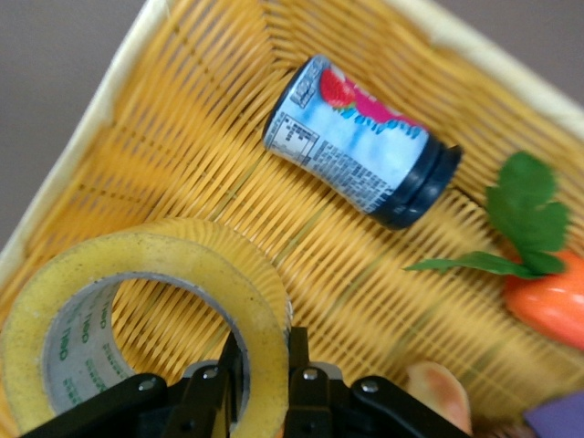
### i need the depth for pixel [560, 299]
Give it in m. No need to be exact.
About 0.16 metres

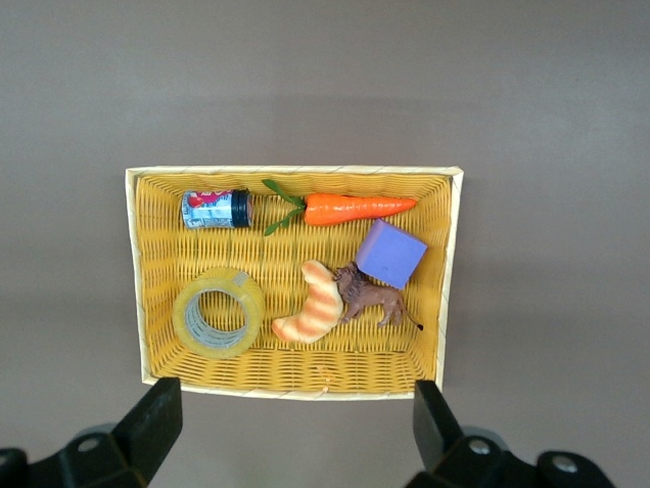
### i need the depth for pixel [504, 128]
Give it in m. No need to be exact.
About 0.50 metres

